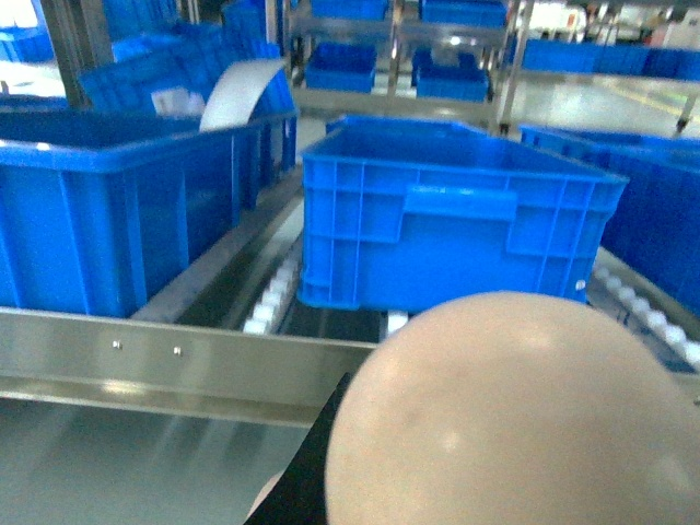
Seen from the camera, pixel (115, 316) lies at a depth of 16 inches.
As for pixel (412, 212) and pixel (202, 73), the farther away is pixel (202, 73).
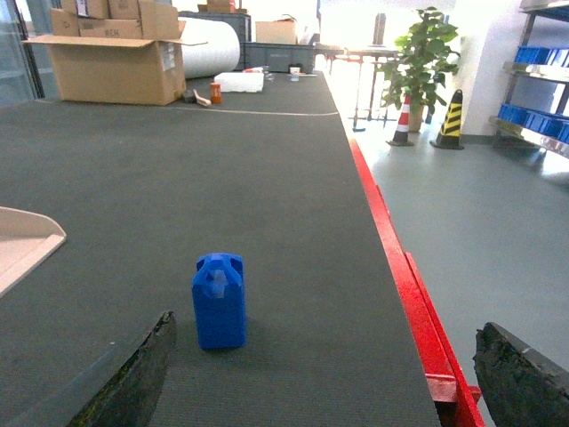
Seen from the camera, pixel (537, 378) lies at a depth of 3 inches.
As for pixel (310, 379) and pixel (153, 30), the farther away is pixel (153, 30).
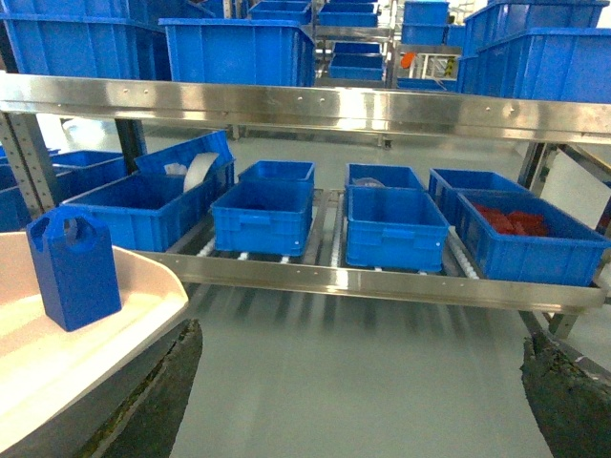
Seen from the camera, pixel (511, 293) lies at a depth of 48 inches.
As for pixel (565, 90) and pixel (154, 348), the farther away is pixel (565, 90).
